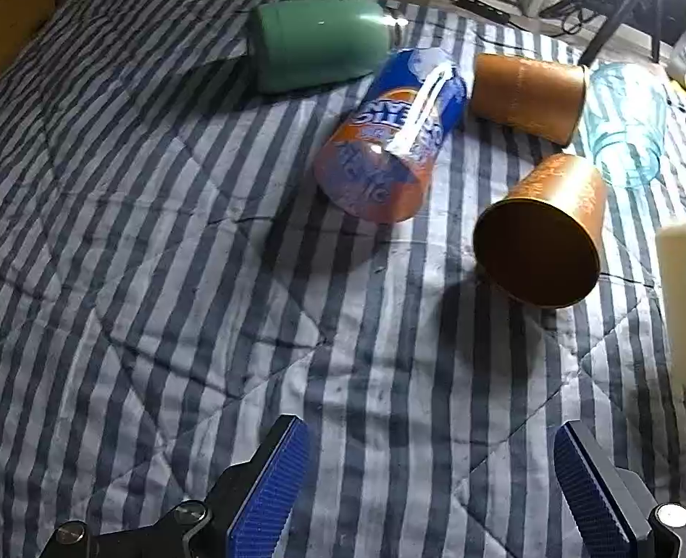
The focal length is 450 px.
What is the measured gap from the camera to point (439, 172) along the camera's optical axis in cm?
30.6

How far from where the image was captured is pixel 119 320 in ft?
0.78

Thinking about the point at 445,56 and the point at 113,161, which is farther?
the point at 113,161

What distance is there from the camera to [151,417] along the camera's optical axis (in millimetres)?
211

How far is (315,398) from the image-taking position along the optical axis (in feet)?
0.72

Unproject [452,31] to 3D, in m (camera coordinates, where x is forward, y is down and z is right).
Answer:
(0.414, -0.267, 0.104)

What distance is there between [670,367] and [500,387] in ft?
0.43

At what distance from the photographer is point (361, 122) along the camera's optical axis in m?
0.24

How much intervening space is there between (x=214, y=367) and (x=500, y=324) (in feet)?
0.53

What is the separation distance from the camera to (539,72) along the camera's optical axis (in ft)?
0.94

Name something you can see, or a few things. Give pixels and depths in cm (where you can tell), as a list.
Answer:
- striped quilt (140, 274): 25.4 cm
- clear teal cup (626, 121)
- green cup (318, 42): 30.5 cm
- blue-orange cup (390, 140): 23.3 cm

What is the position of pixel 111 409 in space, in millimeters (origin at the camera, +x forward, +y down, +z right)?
(211, 67, -128)

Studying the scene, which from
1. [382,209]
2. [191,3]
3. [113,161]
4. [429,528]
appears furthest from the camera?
[191,3]

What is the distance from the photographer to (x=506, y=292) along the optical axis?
0.26m

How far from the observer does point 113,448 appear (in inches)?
7.92

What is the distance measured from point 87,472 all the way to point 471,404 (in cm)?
21.2

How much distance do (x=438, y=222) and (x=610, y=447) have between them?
176 mm

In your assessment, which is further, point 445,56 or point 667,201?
point 667,201
